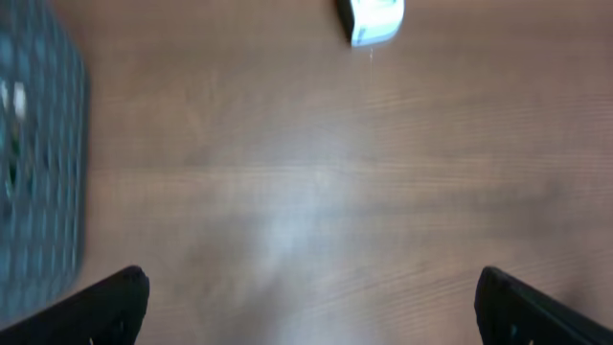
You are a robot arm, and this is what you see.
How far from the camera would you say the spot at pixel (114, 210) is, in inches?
16.7 inches
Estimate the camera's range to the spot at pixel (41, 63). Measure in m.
0.317 metres
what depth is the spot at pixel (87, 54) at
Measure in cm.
47.0 centimetres
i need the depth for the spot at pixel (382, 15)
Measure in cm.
49.5 centimetres
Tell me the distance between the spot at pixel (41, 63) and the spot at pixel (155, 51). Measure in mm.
192 millimetres
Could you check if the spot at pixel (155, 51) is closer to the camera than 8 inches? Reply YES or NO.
NO
